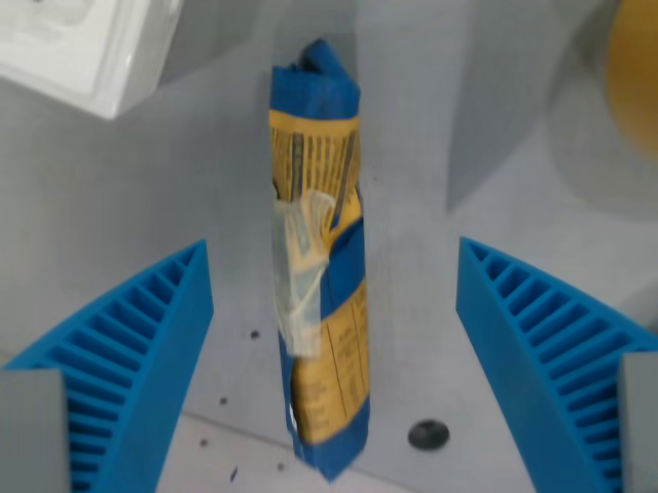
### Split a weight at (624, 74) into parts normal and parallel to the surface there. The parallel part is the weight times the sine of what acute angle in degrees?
Around 87°

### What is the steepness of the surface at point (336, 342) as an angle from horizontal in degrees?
Around 45°

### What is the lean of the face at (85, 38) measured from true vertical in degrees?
Around 77°

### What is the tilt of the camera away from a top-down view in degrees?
Around 26°

